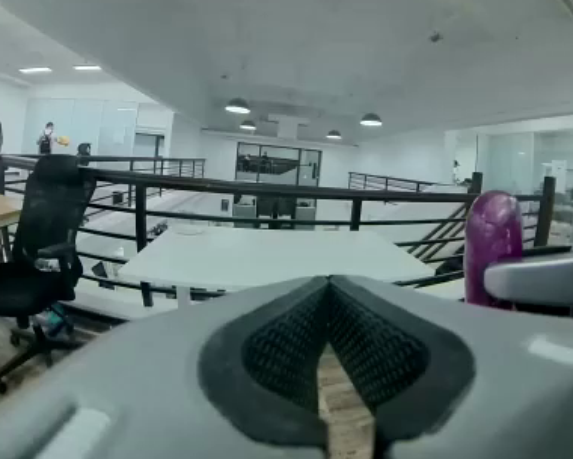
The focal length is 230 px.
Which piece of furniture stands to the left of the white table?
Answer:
A black office chair.
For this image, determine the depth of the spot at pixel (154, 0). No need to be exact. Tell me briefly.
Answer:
In camera coordinates, the spot at pixel (154, 0) has a depth of 2.0 m.
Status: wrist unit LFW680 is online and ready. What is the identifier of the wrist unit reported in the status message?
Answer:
LFW680
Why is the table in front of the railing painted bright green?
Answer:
The table in front of the railing is not green; it is white.
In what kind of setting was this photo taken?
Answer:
It was taken indoors, in a white office-like space with dark railings.
